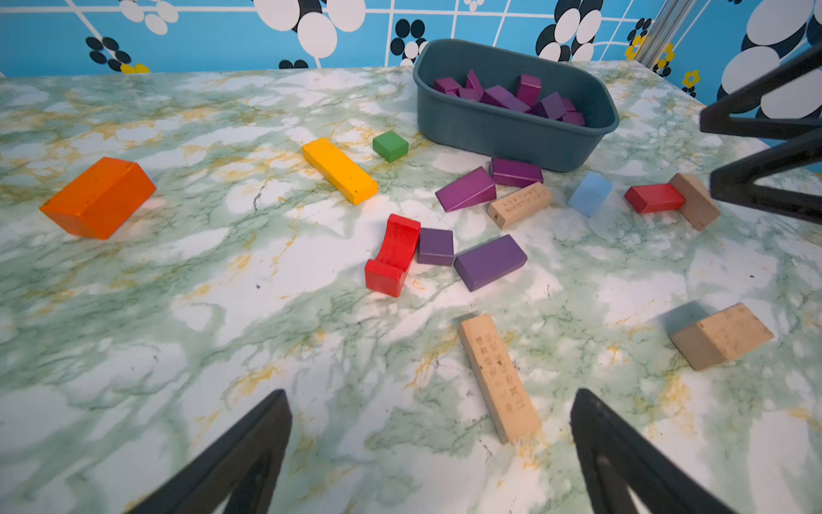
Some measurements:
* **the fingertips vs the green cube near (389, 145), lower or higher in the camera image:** lower
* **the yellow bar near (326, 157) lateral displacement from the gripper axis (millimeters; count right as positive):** -103
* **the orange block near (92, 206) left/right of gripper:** left
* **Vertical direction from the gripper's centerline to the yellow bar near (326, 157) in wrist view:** up
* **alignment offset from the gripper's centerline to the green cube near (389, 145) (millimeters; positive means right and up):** (-40, +30)
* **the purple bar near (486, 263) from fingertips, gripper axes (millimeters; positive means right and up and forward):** (+54, -42, +154)
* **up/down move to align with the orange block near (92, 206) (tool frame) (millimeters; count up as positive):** +11
